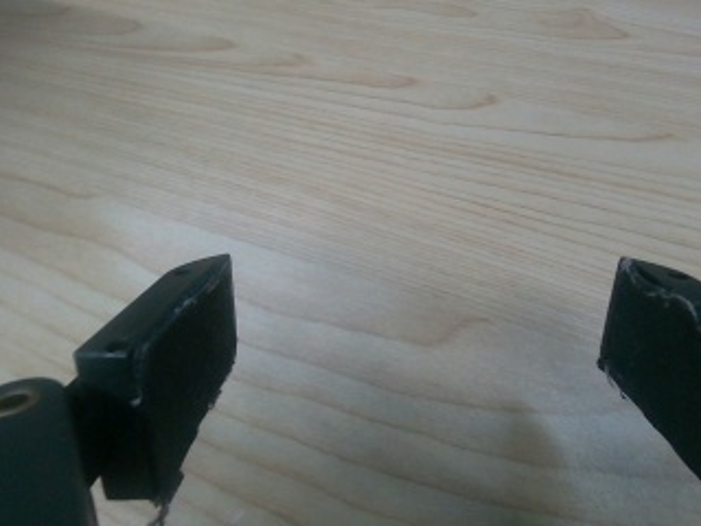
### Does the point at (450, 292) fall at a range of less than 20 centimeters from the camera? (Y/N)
Y

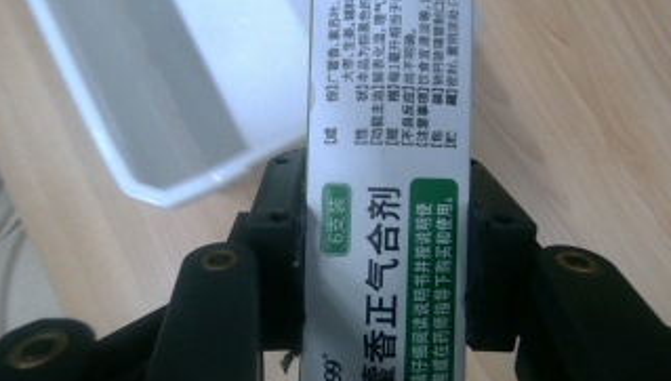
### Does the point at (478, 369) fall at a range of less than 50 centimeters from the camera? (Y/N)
Y

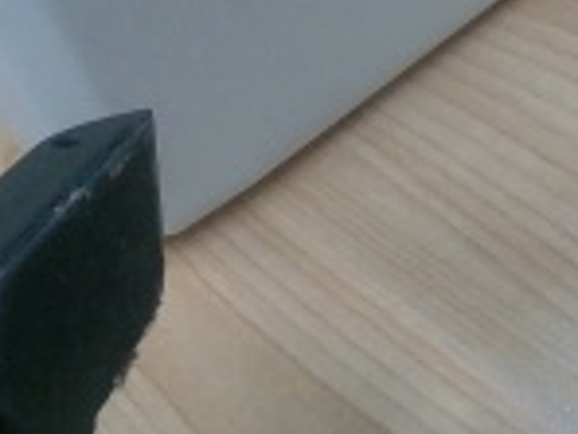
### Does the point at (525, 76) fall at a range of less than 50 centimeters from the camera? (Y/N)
Y

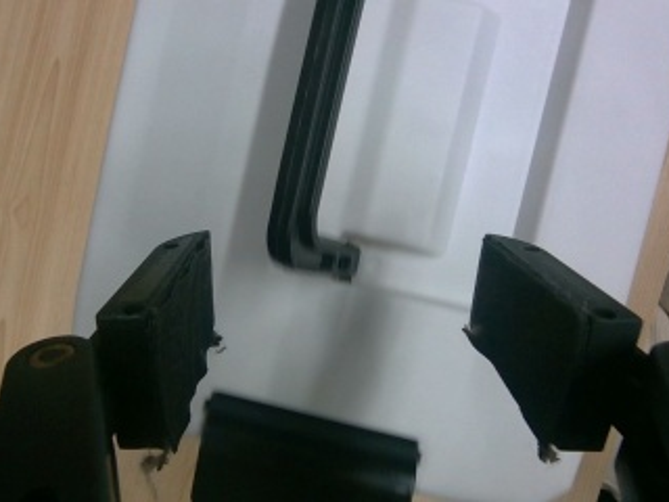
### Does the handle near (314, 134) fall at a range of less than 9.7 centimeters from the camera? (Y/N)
N

